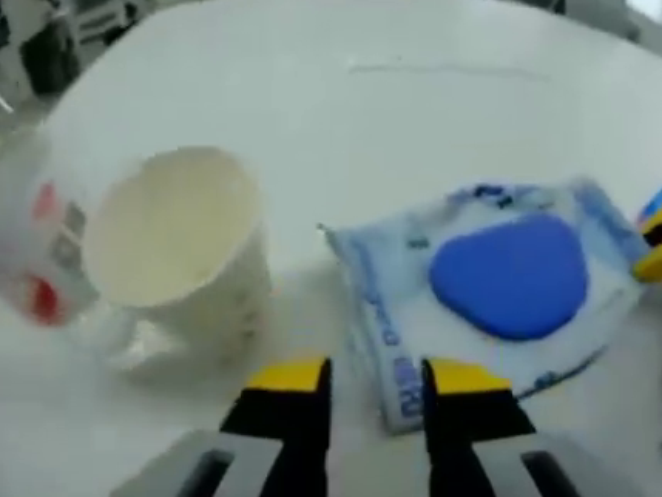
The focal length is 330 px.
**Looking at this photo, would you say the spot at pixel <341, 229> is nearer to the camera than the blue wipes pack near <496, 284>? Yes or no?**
no

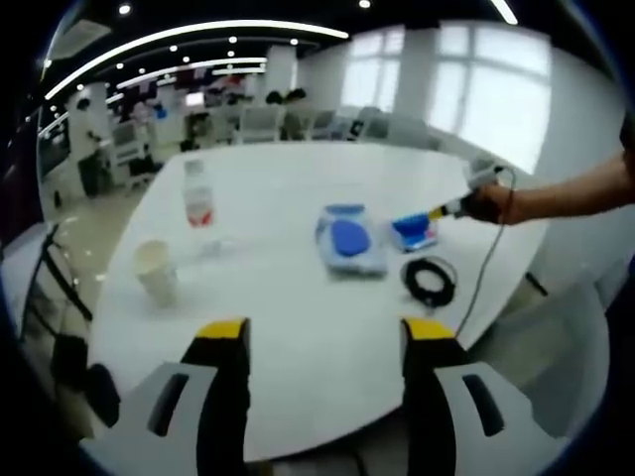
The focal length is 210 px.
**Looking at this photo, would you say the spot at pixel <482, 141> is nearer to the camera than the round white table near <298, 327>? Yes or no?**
no

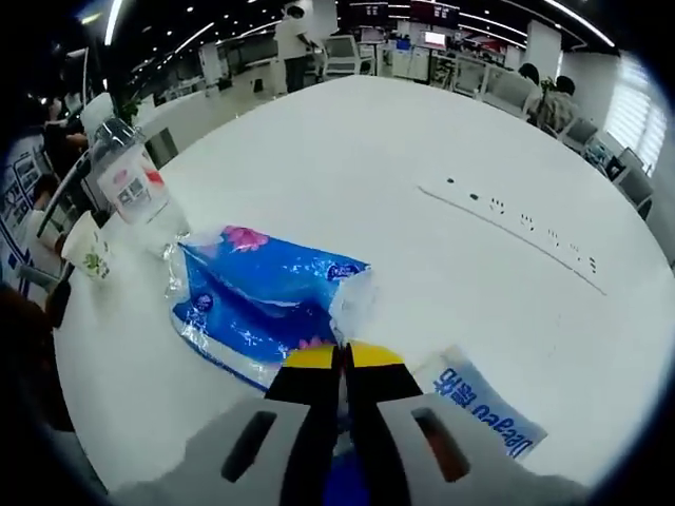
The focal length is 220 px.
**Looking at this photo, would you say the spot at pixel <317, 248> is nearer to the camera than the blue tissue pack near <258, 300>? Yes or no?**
no

